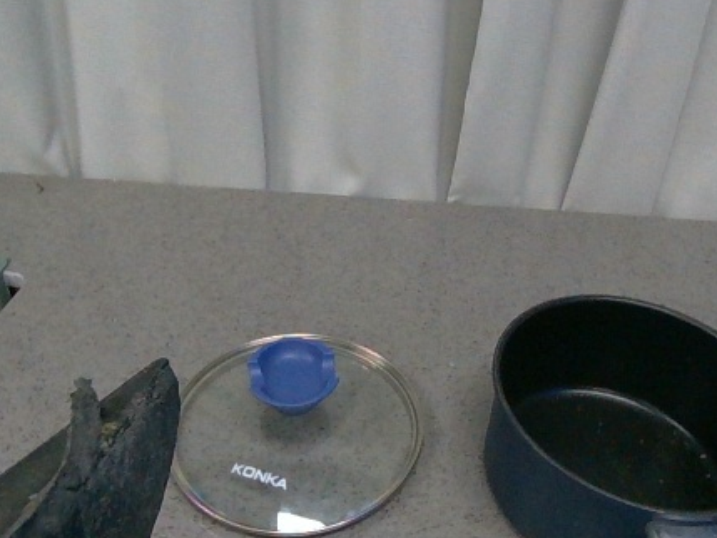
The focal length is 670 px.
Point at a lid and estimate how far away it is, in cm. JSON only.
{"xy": [300, 426], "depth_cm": 44.7}
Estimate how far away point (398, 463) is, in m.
0.427
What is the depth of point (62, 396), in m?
0.461
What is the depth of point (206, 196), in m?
0.702
